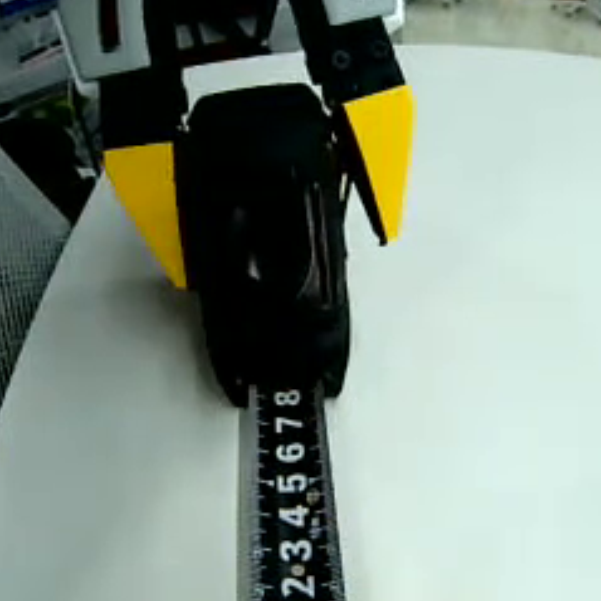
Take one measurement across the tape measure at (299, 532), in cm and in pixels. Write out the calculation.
Real size ≈ 2.3 cm
Edges: (248, 534), (336, 531)
Size in the image = √((336 - 248)² + (534 - 531)²) = 88 px
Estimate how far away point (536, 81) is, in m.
0.358
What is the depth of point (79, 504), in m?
0.159
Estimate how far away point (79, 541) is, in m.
0.150
